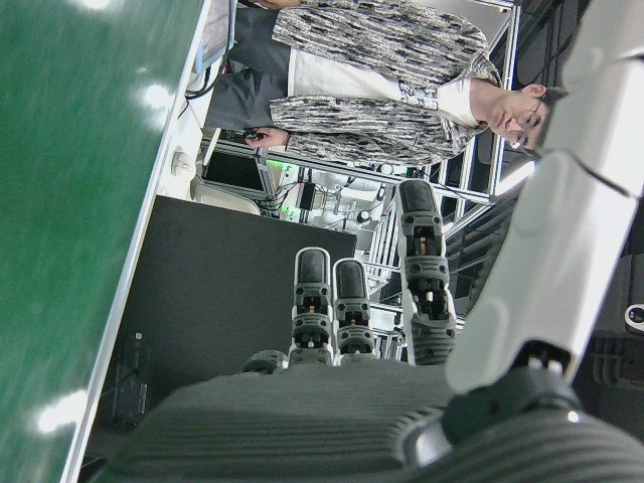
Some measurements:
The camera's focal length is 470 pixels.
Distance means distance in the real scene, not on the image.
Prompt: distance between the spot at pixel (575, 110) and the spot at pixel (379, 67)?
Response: 140.8 centimetres

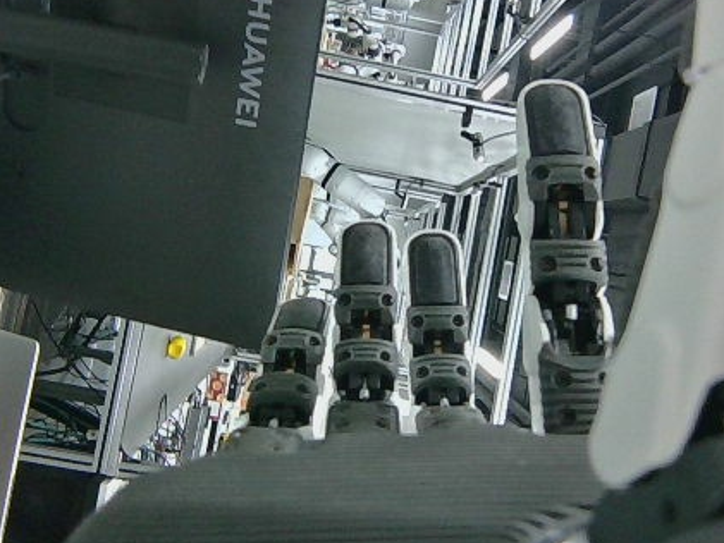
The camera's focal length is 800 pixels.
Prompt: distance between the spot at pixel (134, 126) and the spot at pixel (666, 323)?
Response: 66.4 centimetres

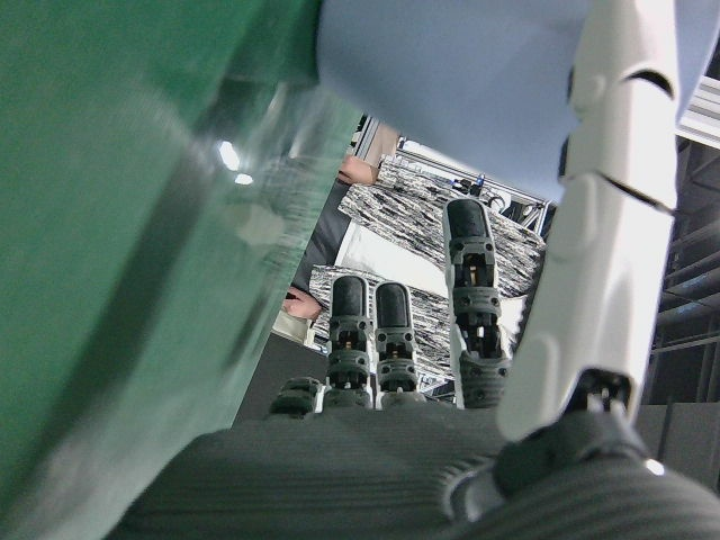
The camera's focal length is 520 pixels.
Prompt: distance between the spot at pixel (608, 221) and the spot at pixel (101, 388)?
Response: 9.8 centimetres

